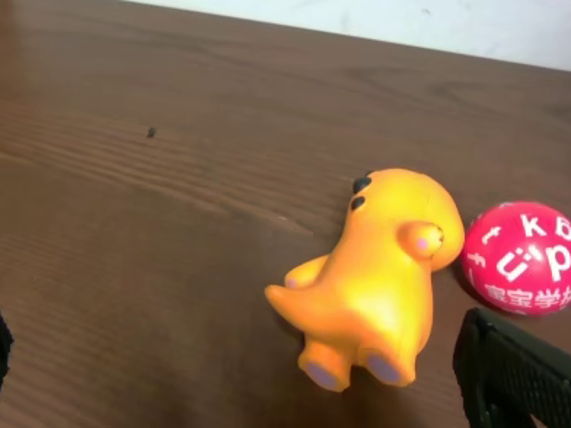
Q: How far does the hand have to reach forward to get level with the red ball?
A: 13.1 cm
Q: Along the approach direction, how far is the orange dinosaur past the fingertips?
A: 9.2 cm
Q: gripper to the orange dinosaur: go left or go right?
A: Right
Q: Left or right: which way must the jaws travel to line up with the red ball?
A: Right
